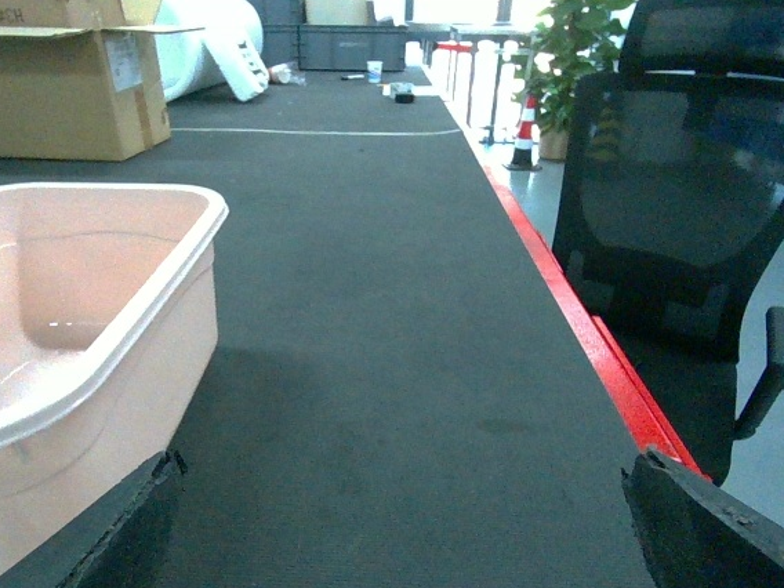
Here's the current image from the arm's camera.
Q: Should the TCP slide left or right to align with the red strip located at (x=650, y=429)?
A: right
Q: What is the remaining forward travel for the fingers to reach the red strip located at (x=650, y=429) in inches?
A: 10.4 inches
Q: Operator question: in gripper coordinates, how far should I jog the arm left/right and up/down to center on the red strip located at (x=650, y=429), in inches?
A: right 8.8 inches, down 8.0 inches
